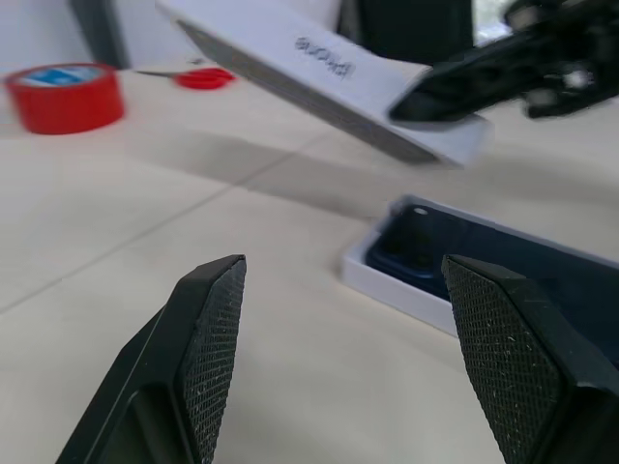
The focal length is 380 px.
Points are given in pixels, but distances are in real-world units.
Question: Work out how far the spot at pixel <487, 331> is from the spot at pixel <478, 134>.
Answer: ~15.4 centimeters

Question: How far are the spot at pixel <306, 55> and the spot at pixel <421, 199> from each other?
Answer: Approximately 13.3 centimeters.

Question: the spot at pixel <487, 331> or the spot at pixel <421, 199> nearer to camera
Answer: Should be the spot at pixel <487, 331>.

Question: Where along the depth axis is the spot at pixel <478, 134>, counting from the camera?
Answer: Roughly 20.3 centimeters from the viewpoint.

Question: What distance is the spot at pixel <412, 130> from the camera at?
Answer: 19.9 centimeters.

Question: Compute the depth of the spot at pixel <306, 55> in camera coordinates.
Answer: That's 19.3 centimeters.

Question: what is distance of the spot at pixel <375, 305> to the camera
Answer: I'd say 21.1 centimeters.

